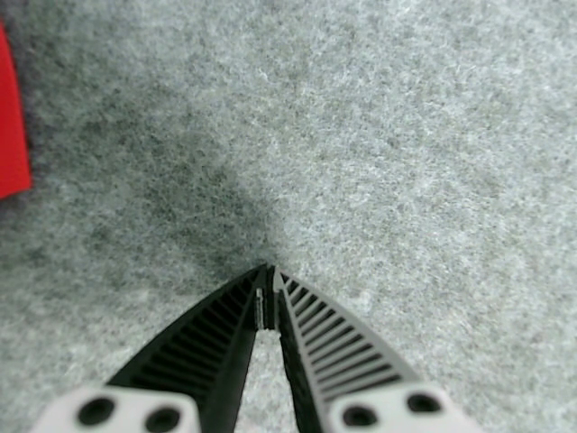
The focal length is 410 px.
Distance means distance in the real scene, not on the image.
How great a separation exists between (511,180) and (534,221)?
1.7 cm

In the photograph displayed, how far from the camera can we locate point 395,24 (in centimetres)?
13.3

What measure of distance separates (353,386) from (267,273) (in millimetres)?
52

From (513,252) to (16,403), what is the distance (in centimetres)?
16.8

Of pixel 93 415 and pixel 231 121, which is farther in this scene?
pixel 231 121

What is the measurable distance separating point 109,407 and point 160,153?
0.075m

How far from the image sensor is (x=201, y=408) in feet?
0.250

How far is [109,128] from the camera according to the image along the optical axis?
0.122 m

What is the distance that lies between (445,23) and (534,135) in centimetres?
4.9

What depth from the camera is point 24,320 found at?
0.121 metres

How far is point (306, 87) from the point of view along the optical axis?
0.130m

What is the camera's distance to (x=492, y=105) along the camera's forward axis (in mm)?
139

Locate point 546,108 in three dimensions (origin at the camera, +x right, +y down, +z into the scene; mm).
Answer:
(92, -36, 141)

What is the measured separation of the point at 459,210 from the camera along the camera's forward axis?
14.0cm

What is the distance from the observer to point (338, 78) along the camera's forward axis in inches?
5.18

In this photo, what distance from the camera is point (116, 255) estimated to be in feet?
0.408

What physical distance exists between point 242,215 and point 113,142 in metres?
0.044

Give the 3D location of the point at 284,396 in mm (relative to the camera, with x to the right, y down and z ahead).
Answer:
(1, 59, 132)

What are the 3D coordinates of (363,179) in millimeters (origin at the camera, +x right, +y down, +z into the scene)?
(27, -11, 135)
